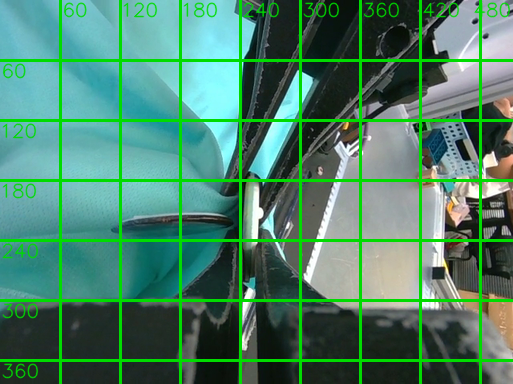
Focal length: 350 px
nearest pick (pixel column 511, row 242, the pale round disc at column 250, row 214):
The pale round disc at column 250, row 214
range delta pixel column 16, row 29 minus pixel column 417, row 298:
-435 mm
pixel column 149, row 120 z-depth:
194 mm
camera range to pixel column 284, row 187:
132 mm
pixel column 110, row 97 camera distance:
196 mm
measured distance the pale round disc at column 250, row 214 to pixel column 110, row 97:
127 mm
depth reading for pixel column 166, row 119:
193 mm
